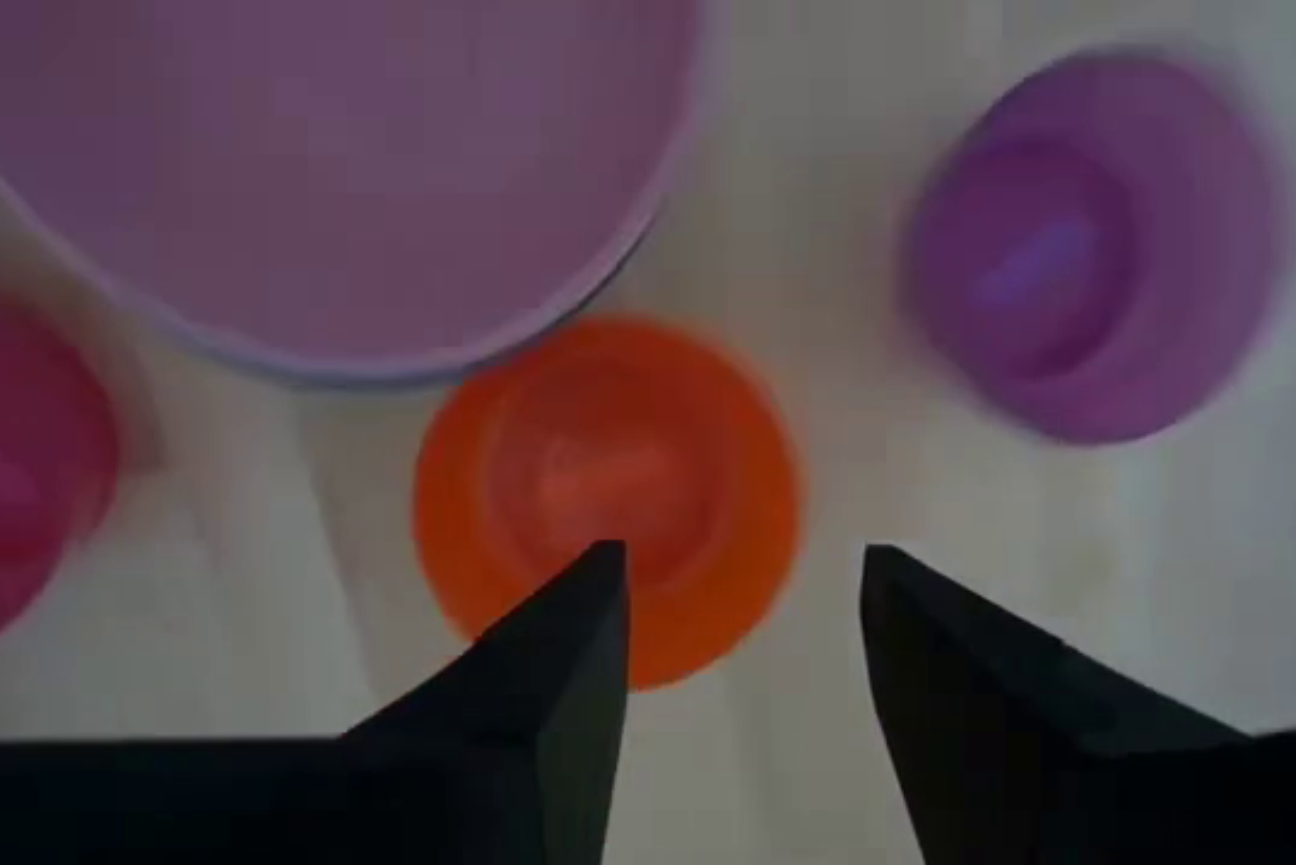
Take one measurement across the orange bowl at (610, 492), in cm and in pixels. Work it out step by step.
Actual span ≈ 13.4 cm
Opposite edges: (427, 437), (793, 549)
Apparent span = sqrt((793 - 427)^2 + (549 - 437)^2) = 383 px
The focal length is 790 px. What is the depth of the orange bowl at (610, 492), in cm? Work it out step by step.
Distance = focal length * actual span / apparent span = 790 * 13.4 / 383 = 27.6 cm
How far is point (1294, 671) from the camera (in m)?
0.33
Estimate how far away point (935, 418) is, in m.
0.29
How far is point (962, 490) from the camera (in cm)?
29.8
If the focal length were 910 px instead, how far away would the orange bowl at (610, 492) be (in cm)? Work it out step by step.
Distance = focal length * actual span / apparent span = 910 * 13.4 / 383 = 31.8 cm
